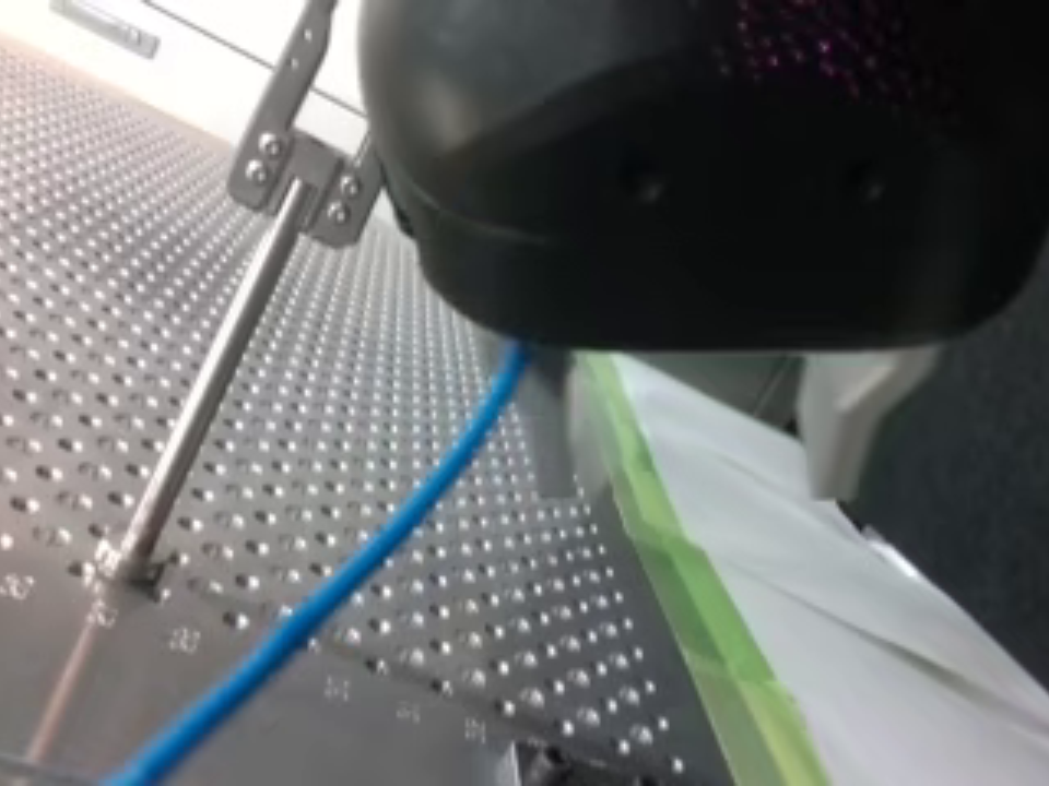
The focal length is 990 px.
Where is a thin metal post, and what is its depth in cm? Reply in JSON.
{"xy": [129, 558], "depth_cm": 26.0}
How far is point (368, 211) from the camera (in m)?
0.240
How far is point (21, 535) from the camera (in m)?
0.252
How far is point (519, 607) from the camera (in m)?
0.354
